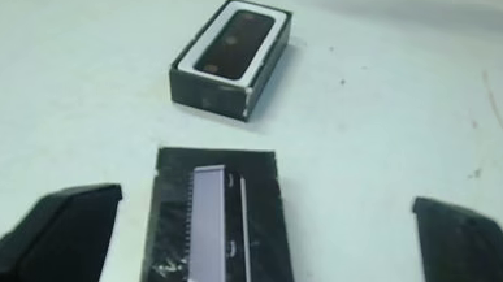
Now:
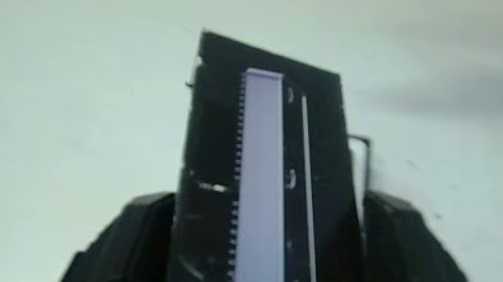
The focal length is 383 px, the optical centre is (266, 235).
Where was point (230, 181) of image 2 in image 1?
moved
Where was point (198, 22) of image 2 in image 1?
out of view
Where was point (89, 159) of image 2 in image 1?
[47, 14]
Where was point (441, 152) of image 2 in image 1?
[361, 45]
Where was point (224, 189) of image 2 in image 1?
moved
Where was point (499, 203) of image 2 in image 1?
[401, 81]
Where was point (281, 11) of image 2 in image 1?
out of view
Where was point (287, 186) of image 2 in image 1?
moved
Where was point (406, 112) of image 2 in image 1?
[339, 18]
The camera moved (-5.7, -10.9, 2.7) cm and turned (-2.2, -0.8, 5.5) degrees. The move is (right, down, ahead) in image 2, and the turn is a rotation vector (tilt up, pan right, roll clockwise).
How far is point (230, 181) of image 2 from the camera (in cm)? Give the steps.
In image 1: it moved, so can't triangulate
Estimated depth ≈ 10.3 cm
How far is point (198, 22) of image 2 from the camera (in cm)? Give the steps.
In image 1: out of view, so can't triangulate
Estimated depth ≈ 35.9 cm
